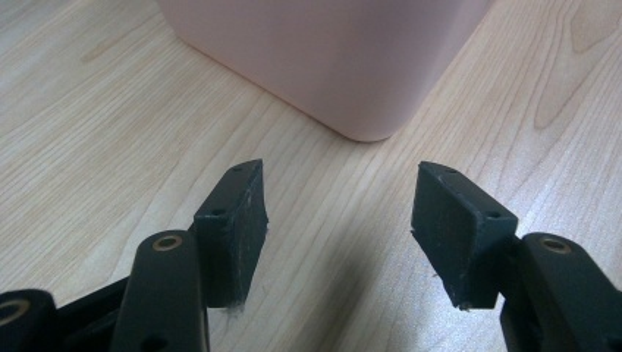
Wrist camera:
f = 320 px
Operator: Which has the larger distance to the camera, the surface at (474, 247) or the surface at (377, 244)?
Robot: The surface at (377, 244).
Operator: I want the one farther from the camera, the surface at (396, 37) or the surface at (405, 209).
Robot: The surface at (405, 209).
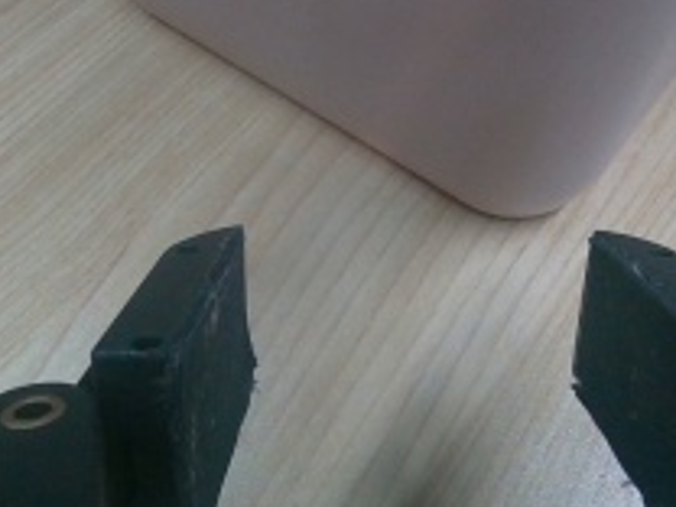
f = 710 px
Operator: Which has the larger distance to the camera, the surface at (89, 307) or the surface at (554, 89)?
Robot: The surface at (89, 307).
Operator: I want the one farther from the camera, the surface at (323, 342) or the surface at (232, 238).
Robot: The surface at (323, 342).
